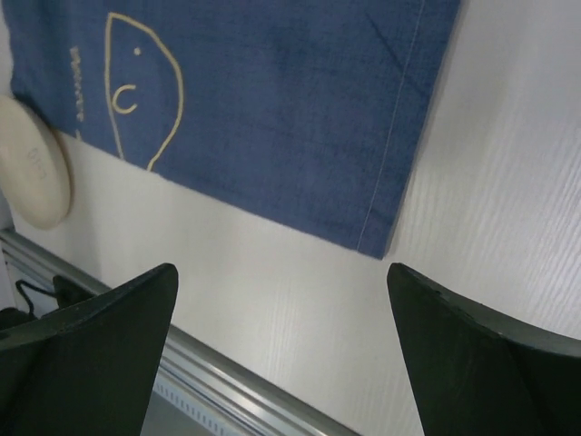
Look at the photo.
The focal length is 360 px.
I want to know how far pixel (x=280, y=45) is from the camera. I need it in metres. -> I'd estimate 0.270 m.
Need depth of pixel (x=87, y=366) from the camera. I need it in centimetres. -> I'd estimate 8.2 cm.
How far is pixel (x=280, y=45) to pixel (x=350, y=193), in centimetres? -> Roughly 12.5 cm.
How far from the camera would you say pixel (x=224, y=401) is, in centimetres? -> 46.8 cm, roughly.
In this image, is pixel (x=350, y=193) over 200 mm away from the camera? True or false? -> true
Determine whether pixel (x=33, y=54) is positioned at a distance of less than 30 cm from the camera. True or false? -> false
